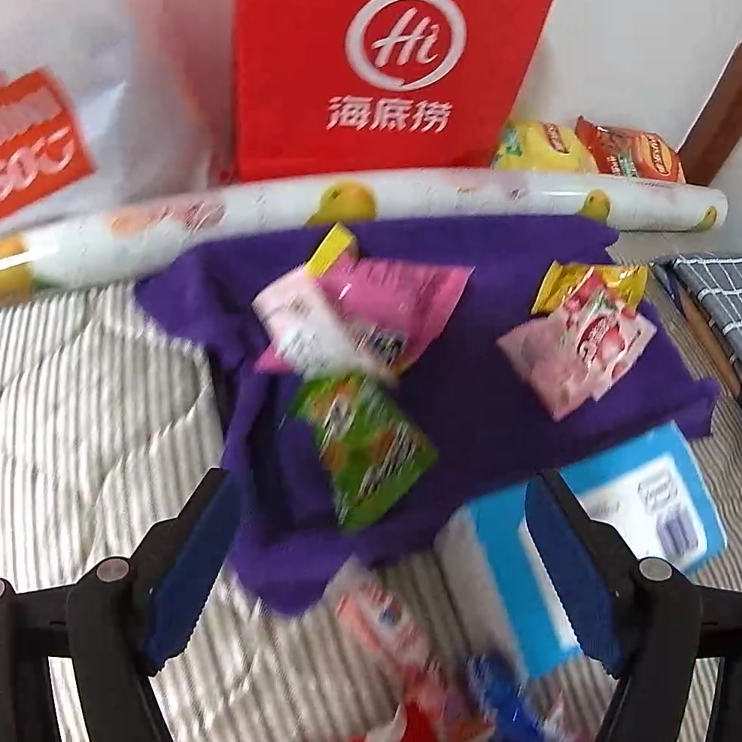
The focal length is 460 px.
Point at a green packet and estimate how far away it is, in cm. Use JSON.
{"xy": [372, 455], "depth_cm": 21.6}
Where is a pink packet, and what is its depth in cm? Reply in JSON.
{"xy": [573, 353], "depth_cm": 30.5}
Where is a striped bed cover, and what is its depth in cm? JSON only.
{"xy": [59, 428], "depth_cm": 22.8}
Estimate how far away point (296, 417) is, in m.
0.256
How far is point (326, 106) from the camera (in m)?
0.300
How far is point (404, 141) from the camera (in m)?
0.345
